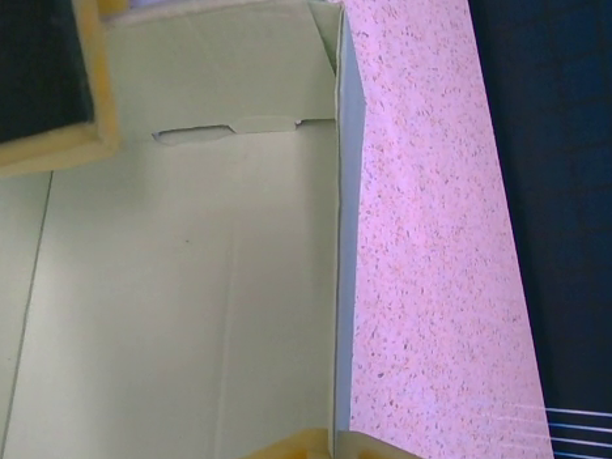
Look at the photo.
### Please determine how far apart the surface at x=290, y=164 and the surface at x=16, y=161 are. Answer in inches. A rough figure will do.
~3 inches.

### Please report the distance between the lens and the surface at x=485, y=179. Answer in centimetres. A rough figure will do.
~44 centimetres.

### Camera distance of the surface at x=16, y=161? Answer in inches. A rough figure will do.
~3 inches.

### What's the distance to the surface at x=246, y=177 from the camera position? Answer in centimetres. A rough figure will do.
~15 centimetres.

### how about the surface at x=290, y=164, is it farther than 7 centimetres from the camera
Yes.

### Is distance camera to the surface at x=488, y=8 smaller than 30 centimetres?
No.

